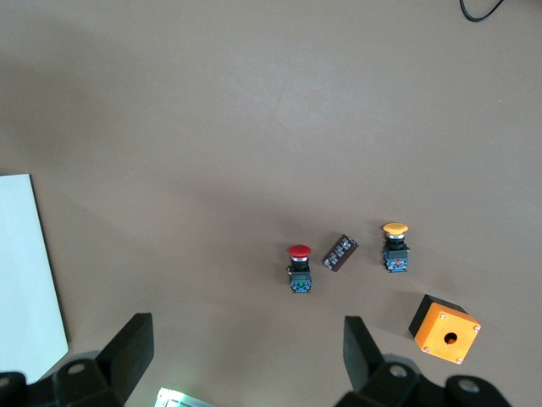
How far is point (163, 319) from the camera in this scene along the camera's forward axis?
0.62 m

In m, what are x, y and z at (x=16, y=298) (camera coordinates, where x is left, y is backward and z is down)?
(0.418, -0.529, 0.152)

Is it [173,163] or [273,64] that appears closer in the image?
[273,64]

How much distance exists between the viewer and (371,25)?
509 mm

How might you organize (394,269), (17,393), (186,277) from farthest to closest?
(186,277) → (394,269) → (17,393)

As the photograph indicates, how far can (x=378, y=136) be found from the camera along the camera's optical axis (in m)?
0.54

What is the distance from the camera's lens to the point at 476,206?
1.810ft

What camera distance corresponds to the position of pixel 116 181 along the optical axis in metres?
0.58

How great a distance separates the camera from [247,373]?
0.64 metres

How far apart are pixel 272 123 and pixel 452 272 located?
1.343ft

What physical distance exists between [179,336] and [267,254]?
9.43 inches

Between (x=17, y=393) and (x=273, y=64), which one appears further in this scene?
(x=273, y=64)

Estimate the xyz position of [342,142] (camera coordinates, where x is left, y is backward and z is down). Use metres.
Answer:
(-0.115, -0.545, -0.104)

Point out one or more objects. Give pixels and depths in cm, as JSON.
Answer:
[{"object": "table", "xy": [246, 355], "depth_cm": 62.7}]

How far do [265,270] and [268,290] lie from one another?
0.04 metres

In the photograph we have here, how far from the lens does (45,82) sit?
0.55 meters

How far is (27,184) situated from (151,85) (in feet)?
0.93

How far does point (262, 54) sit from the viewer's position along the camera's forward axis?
525 millimetres
